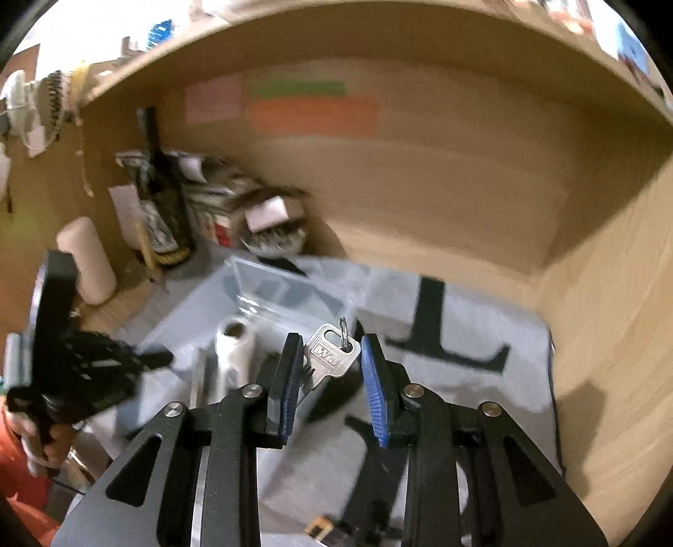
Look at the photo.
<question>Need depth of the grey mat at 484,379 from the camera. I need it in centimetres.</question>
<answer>25.1 cm</answer>
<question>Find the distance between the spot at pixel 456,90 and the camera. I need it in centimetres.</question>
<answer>24.8 cm</answer>
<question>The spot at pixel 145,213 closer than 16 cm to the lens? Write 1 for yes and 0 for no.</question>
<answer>0</answer>
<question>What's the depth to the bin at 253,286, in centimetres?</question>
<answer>31.5 cm</answer>
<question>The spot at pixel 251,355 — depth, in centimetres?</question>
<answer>25.6 cm</answer>
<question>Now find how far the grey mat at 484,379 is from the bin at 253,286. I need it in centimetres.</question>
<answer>30.7 cm</answer>
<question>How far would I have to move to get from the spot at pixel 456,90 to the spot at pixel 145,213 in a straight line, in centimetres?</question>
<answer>46.7 cm</answer>
